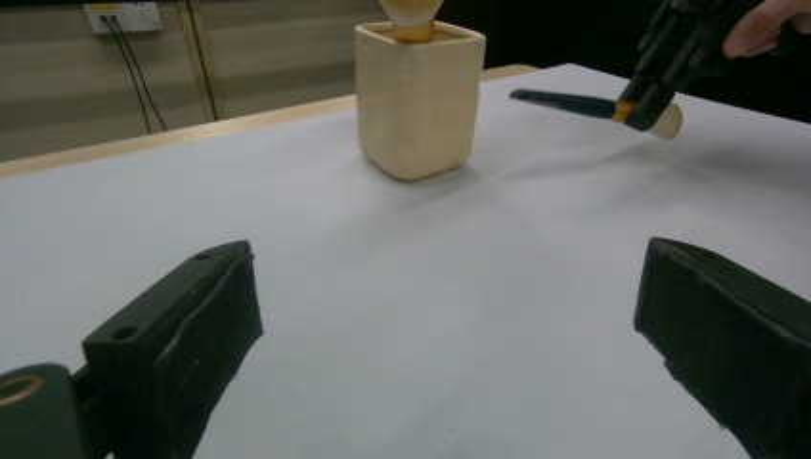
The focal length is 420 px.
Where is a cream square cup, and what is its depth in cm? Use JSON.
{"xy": [416, 79], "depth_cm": 29.0}
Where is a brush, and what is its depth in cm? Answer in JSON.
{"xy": [595, 108], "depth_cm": 35.6}
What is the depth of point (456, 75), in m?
0.30
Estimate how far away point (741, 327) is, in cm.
6.7
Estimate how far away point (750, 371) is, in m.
0.07
